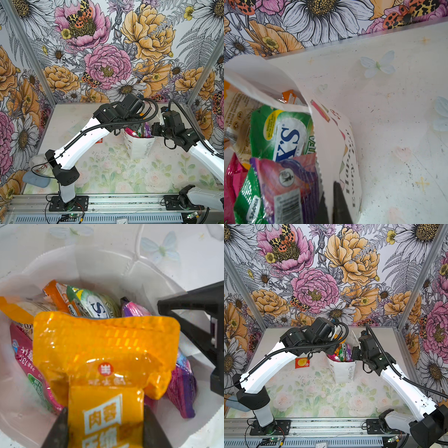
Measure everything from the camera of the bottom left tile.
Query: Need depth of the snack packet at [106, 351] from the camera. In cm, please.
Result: 8.4
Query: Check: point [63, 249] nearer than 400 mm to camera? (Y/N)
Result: Y
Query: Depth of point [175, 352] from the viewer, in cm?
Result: 9.0
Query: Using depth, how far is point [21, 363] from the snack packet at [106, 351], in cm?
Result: 19.9
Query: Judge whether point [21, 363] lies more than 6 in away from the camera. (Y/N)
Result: Y
